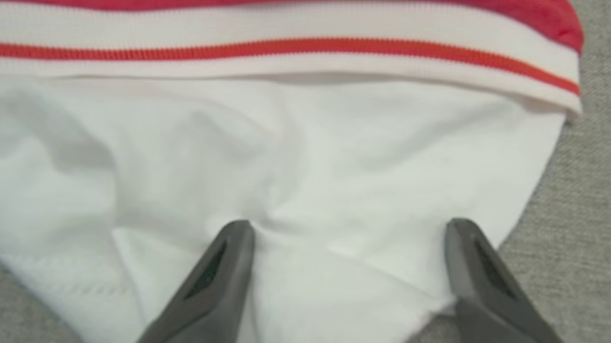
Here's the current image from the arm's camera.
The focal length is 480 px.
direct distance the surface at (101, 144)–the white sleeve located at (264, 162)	3.1 centimeters
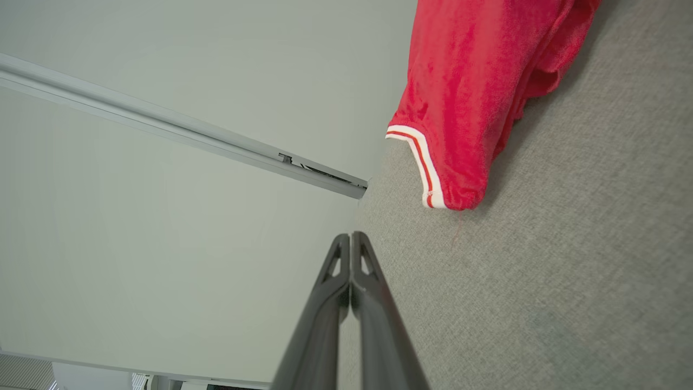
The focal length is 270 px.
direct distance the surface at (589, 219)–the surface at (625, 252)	2.4 centimeters
